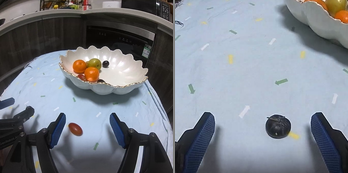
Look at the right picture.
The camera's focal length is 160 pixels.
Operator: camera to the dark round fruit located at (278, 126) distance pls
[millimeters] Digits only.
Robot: 125
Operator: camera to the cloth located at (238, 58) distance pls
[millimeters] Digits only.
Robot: 196
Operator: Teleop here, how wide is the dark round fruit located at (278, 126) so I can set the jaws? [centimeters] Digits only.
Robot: 2.2
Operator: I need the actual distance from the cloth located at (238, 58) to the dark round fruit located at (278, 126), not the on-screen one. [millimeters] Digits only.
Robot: 105
